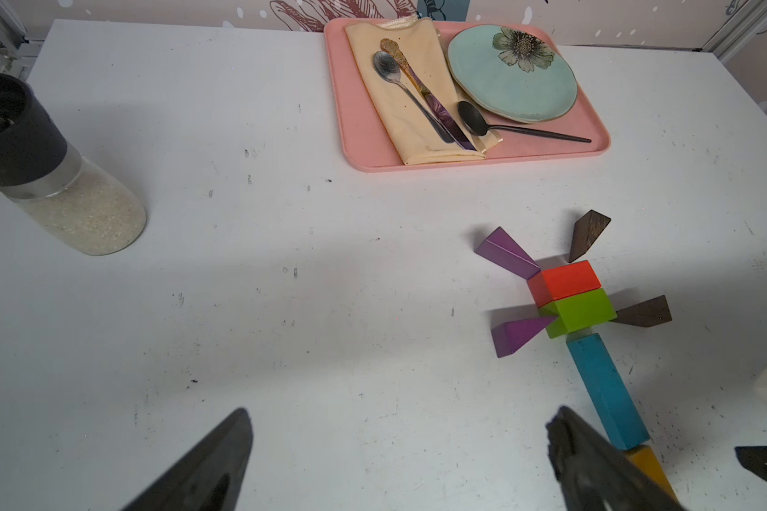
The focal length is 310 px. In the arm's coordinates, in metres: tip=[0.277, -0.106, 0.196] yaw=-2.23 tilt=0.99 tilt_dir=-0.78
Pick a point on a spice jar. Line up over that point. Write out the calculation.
Spice jar: at (56, 191)
Spot straight below the gripper: (361, 426)
Gap right in the picture: about -0.231 m
Gap up in the picture: about 0.140 m
Picture right, in the arm's axes = (cos(yaw), sin(yaw)) = (cos(-2.23), sin(-2.23)) = (-0.612, -0.790)
Picture up, in the arm's axes = (-sin(yaw), cos(yaw)) = (0.790, -0.612)
Move = gap right * picture right + gap up * picture up = -0.231 * (-0.612, -0.790) + 0.140 * (0.790, -0.612) = (0.252, 0.097) m
Target = tip + move = (0.277, -0.106) + (0.252, 0.097) = (0.529, -0.009) m
Length of the move = sqrt(0.252^2 + 0.097^2) = 0.270 m
Lined up to begin with (within 0.02 m)? 0.270 >= 0.02, so no
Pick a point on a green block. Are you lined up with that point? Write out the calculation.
Green block: at (582, 310)
Spot straight below the gripper: (361, 426)
Gap right in the picture: about 0.206 m
Gap up in the picture: about 0.091 m
Picture right, in the arm's axes = (cos(yaw), sin(yaw)) = (cos(-2.23), sin(-2.23)) = (-0.612, -0.790)
Picture up, in the arm's axes = (-sin(yaw), cos(yaw)) = (0.790, -0.612)
Move = gap right * picture right + gap up * picture up = 0.206 * (-0.612, -0.790) + 0.091 * (0.790, -0.612) = (-0.054, -0.218) m
Target = tip + move = (0.277, -0.106) + (-0.054, -0.218) = (0.223, -0.324) m
Length of the move = sqrt((-0.054)^2 + (-0.218)^2) = 0.225 m
Lined up (within 0.02 m)? 0.225 >= 0.02, so no
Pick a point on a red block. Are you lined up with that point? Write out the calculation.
Red block: at (564, 282)
Spot straight below the gripper: (361, 426)
Gap right in the picture: about 0.195 m
Gap up in the picture: about 0.118 m
Picture right, in the arm's axes = (cos(yaw), sin(yaw)) = (cos(-2.23), sin(-2.23)) = (-0.612, -0.790)
Picture up, in the arm's axes = (-sin(yaw), cos(yaw)) = (0.790, -0.612)
Move = gap right * picture right + gap up * picture up = 0.195 * (-0.612, -0.790) + 0.118 * (0.790, -0.612) = (-0.026, -0.226) m
Target = tip + move = (0.277, -0.106) + (-0.026, -0.226) = (0.251, -0.332) m
Length of the move = sqrt((-0.026)^2 + (-0.226)^2) = 0.227 m
Lined up (within 0.02 m)? 0.227 >= 0.02, so no
